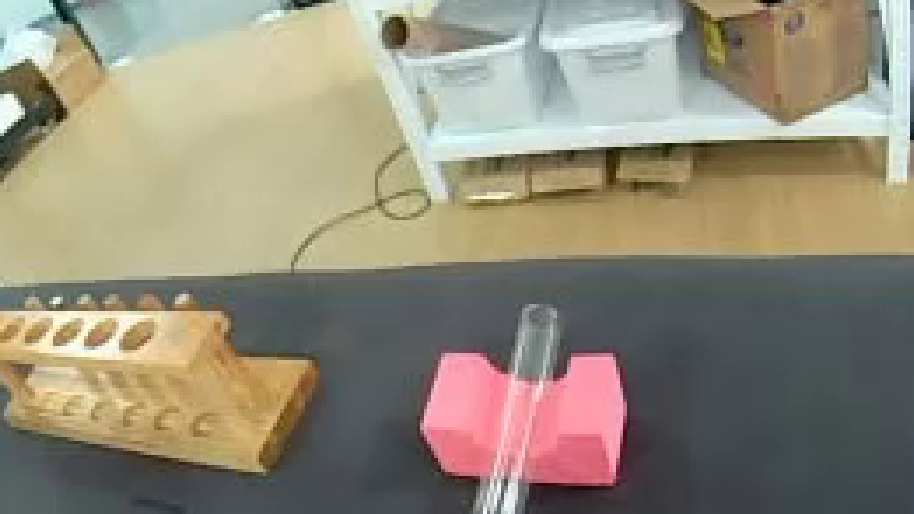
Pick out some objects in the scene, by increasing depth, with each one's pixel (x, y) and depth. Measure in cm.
- pink block: [579, 428], 28.0 cm
- brown cardboard box: [649, 166], 156.5 cm
- brown cardboard box: [579, 169], 166.6 cm

